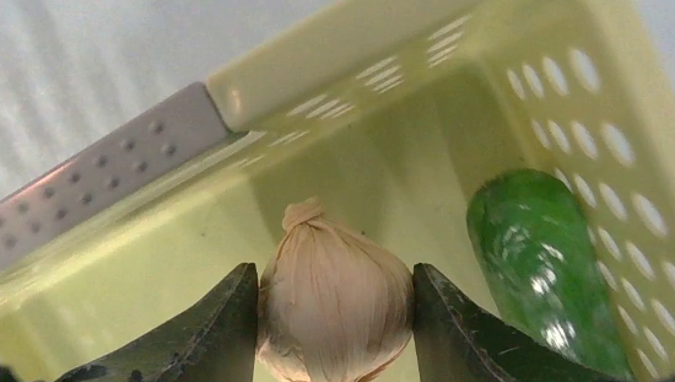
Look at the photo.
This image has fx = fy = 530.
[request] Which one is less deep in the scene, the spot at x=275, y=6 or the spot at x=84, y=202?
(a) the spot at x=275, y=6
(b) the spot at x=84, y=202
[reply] b
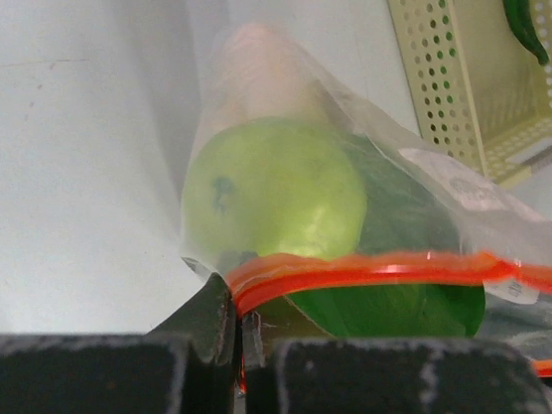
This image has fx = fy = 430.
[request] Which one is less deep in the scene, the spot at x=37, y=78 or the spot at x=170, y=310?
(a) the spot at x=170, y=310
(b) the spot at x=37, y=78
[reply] b
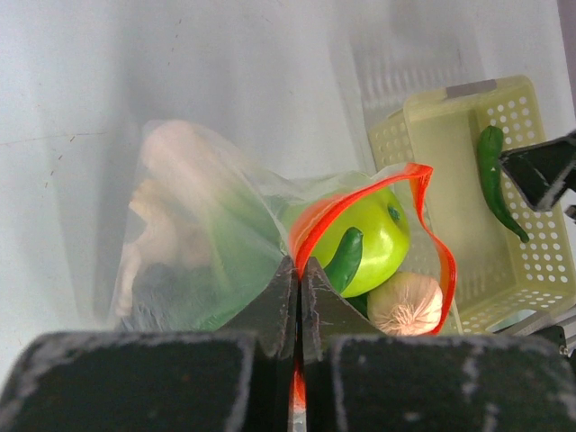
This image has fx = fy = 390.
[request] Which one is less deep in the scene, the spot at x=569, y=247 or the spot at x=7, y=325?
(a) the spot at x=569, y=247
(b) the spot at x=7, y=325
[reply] b
